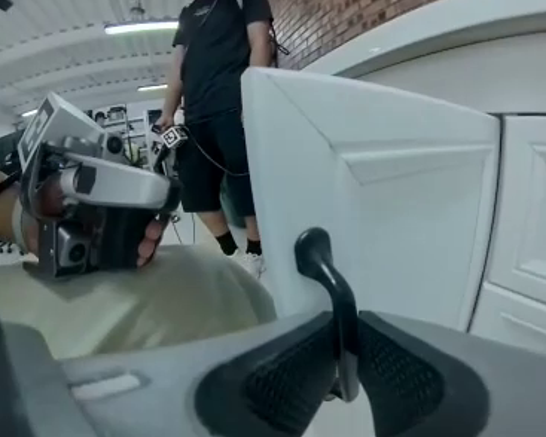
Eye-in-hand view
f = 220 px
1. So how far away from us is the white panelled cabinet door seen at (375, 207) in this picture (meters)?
~0.119 m
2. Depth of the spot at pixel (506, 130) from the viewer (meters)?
~0.146 m
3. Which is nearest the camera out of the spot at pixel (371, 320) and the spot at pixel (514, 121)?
The spot at pixel (371, 320)
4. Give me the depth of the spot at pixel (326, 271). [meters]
~0.101 m
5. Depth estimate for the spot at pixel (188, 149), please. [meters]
~1.008 m
